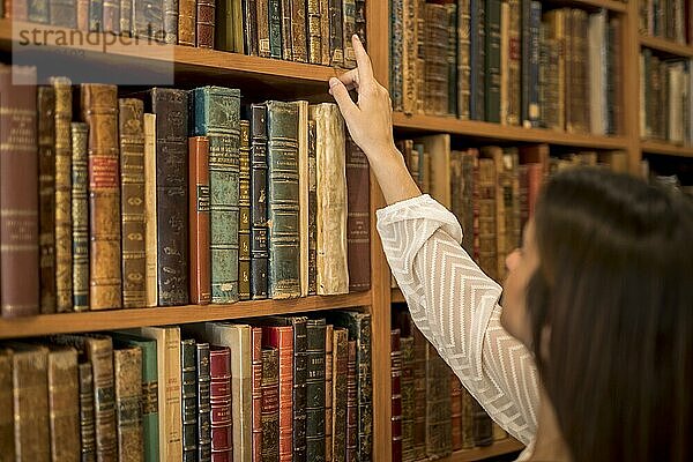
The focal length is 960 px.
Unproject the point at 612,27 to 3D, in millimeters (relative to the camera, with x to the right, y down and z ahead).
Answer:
(604, -462, 2170)

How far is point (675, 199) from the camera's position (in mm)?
1118

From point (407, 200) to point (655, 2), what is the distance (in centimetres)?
114

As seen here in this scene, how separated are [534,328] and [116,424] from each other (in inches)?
22.4

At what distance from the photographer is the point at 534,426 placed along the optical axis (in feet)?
5.06

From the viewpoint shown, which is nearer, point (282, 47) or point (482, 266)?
point (282, 47)

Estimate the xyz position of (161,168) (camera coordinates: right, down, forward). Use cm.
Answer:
(-26, -9, 133)

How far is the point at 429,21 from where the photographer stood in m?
1.73

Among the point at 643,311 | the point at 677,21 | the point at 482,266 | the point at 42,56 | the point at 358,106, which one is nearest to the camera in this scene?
the point at 643,311

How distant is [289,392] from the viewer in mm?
1482

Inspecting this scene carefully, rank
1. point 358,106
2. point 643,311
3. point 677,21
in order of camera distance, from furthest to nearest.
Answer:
point 677,21 → point 358,106 → point 643,311

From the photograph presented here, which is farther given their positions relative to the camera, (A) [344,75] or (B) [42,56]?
(A) [344,75]

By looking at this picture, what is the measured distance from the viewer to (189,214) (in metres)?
1.37

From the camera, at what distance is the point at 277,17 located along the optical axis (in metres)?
1.48

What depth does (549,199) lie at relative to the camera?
3.76 feet

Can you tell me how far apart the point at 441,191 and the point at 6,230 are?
841 mm

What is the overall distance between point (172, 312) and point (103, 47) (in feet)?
1.23

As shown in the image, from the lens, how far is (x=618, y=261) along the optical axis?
1.06 meters

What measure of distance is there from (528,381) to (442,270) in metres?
0.22

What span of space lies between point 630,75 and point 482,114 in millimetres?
539

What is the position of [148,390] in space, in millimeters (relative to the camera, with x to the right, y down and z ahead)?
(-275, 222, 1326)

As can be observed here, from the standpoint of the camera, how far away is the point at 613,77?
2.17 metres
